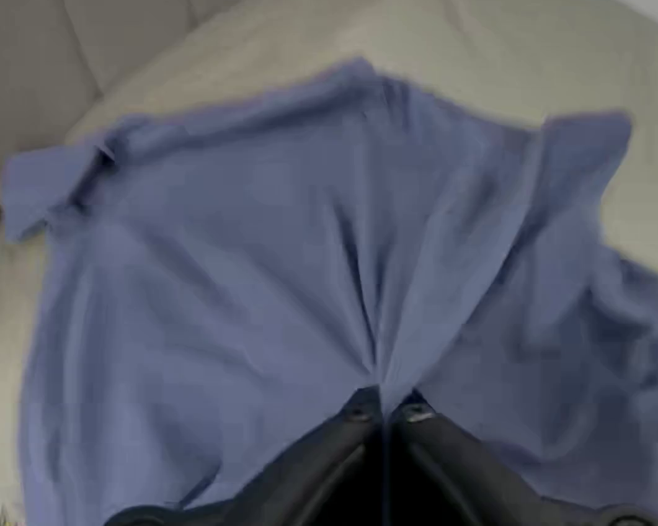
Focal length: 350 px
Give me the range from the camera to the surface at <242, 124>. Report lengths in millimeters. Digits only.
257
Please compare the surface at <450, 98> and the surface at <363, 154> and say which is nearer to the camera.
surface at <363, 154>
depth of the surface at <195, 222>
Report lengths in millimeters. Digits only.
223
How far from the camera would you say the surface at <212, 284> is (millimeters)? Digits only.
206
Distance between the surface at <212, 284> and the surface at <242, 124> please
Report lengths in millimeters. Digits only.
129
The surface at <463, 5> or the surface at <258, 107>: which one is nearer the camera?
surface at <258, 107>
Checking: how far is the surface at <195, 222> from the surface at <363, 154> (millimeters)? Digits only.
123
